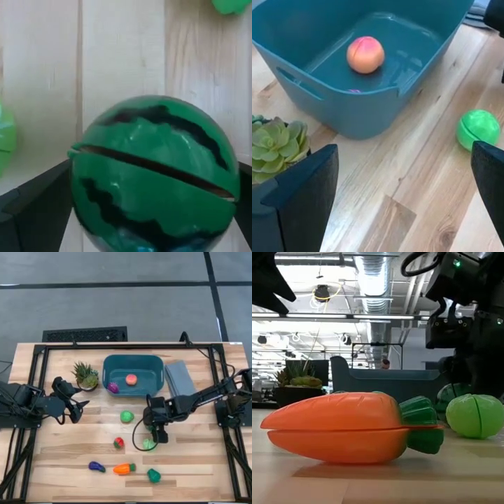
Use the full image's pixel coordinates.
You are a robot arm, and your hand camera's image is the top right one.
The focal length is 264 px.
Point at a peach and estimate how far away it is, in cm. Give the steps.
Pixel: (364, 54)
Edge pixels: (349, 66), (381, 44)
Apparent size = √((381 - 349)² + (66 - 44)²) = 39 px
True size ≈ 5.4 cm
Depth = focal length · true size / apparent size = 264 · 5.4 / 39 = 36.6 cm
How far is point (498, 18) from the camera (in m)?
0.326
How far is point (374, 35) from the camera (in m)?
0.447
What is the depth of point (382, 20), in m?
0.469
